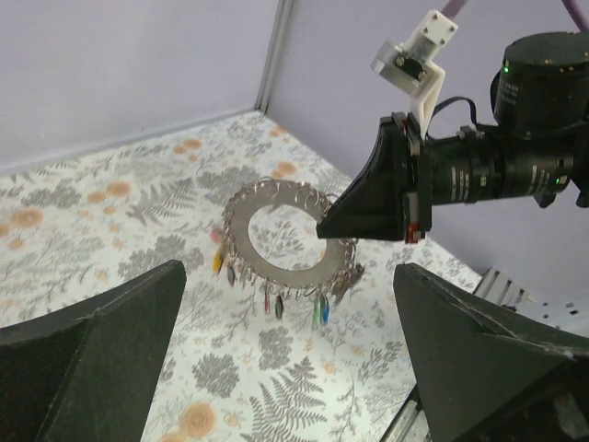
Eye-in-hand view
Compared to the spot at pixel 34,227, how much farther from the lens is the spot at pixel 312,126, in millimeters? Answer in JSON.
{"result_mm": 411}
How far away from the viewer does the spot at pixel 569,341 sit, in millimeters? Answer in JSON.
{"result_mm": 70}
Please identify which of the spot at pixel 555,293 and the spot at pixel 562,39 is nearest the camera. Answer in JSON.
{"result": "spot at pixel 562,39"}
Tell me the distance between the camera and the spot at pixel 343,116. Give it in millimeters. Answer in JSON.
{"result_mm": 887}
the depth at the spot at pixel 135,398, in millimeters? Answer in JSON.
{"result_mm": 106}
